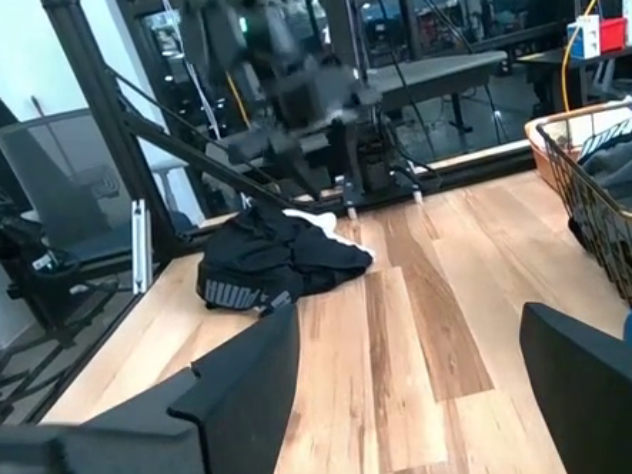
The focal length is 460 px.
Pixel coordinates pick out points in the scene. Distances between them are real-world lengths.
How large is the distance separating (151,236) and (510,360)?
617 mm

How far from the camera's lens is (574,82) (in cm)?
251.0

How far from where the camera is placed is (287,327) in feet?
0.31

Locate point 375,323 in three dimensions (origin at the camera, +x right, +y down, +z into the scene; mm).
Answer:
(59, 83, 443)

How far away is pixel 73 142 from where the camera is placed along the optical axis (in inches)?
106.28

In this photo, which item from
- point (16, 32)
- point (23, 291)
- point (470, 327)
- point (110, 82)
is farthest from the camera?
point (16, 32)

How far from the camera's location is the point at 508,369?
13.02 inches

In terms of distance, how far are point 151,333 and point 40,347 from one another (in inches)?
112.39

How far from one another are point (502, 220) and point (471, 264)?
11.7cm

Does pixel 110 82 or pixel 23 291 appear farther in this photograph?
pixel 23 291

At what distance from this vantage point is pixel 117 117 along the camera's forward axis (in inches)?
28.03

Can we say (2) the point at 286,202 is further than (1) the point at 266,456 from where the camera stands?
Yes

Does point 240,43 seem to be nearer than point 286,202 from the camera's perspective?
Yes

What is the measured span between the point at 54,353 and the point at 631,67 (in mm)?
3843

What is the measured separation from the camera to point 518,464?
259mm

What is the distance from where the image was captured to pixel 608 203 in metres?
0.27

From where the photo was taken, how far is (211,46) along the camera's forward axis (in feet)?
1.45

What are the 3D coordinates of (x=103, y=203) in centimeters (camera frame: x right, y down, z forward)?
(-120.0, -19.0, 281.7)

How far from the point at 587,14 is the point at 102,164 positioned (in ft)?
8.90

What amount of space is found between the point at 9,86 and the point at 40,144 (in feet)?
1.63

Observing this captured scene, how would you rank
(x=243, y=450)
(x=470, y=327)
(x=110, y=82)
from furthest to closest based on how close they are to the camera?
(x=110, y=82), (x=470, y=327), (x=243, y=450)

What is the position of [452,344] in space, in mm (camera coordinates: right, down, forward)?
(116, 91, 377)

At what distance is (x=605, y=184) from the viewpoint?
337 millimetres
